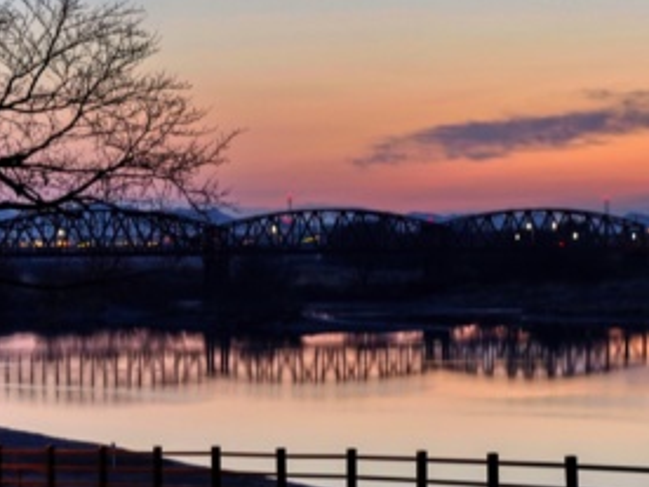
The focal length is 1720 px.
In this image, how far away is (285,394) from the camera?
65.0 meters

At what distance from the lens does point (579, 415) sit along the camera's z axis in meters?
55.3

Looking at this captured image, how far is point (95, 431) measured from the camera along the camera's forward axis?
51436 millimetres

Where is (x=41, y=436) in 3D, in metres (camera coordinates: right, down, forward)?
(-8.03, 5.47, 48.33)

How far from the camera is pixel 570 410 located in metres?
57.1

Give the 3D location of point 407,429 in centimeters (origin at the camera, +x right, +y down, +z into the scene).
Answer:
(250, 557, 5147)

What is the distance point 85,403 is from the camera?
6197 centimetres

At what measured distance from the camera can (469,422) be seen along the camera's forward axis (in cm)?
5358

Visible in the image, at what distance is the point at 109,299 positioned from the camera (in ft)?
76.5

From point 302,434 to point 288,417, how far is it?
17.6ft

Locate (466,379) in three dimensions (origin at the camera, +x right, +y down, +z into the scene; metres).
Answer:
(5.94, 5.71, 72.00)

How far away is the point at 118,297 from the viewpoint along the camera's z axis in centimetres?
2169

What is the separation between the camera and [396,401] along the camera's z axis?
61.6 meters
